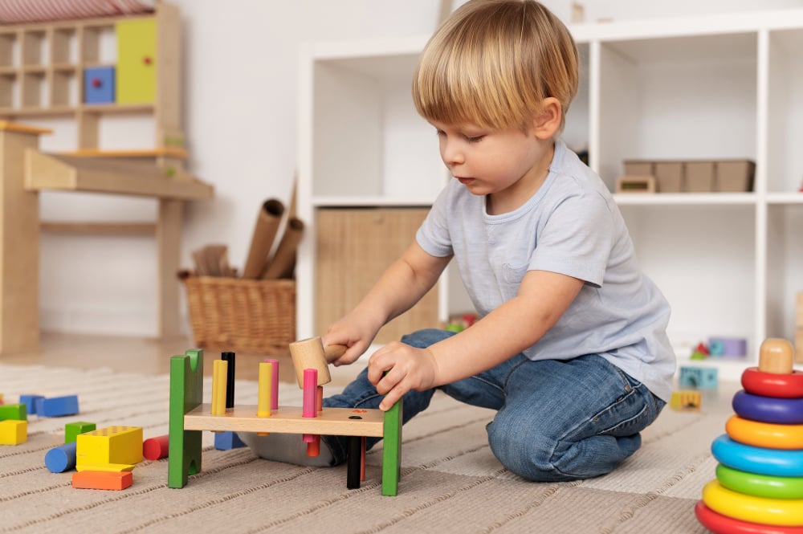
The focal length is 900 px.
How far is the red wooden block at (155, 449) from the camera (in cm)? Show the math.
Endpoints: (156, 436), (156, 460)
Real span ≈ 2.6 cm
Apparent span = 460 − 436 = 24 px
Depth = focal length × real span ÷ apparent span = 900 × 2.6 ÷ 24 = 97.5 cm
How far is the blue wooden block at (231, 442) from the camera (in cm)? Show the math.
Endpoints: (214, 447), (245, 444)
Real span ≈ 3.6 cm
Apparent span = √((245 − 214)² + (447 − 444)²) = 31 px
Depth = focal length × real span ÷ apparent span = 900 × 3.6 ÷ 31 = 104.5 cm
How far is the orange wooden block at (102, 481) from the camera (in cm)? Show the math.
Endpoints: (71, 479), (132, 481)
Real span ≈ 5.7 cm
Apparent span = √((132 − 71)² + (481 − 479)²) = 61 px
Depth = focal length × real span ÷ apparent span = 900 × 5.7 ÷ 61 = 84.1 cm
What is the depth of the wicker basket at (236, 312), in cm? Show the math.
Endpoints: (187, 310), (295, 318)
Real span ≈ 24.5 cm
Apparent span = √((295 − 187)² + (318 − 310)²) = 108 px
Depth = focal length × real span ÷ apparent span = 900 × 24.5 ÷ 108 = 204.2 cm
